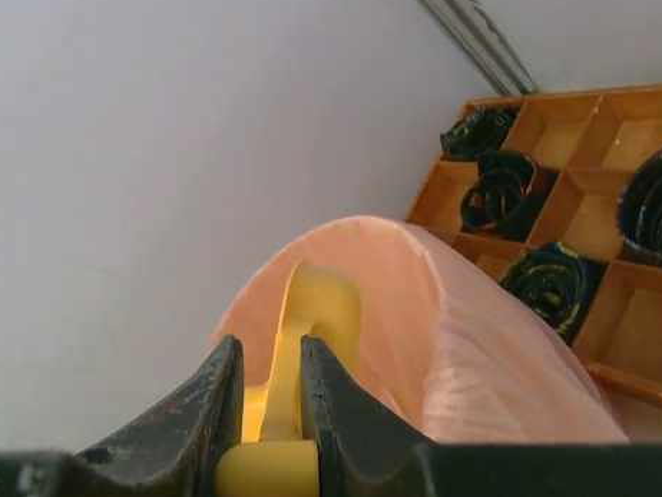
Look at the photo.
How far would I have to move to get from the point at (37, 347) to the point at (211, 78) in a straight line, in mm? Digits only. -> 334
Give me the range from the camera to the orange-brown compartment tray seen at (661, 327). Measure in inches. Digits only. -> 17.5
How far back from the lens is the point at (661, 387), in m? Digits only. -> 0.389
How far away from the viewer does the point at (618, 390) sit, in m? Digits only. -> 0.432
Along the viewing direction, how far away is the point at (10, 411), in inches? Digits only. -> 22.7
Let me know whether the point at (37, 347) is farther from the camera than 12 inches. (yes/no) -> Yes.
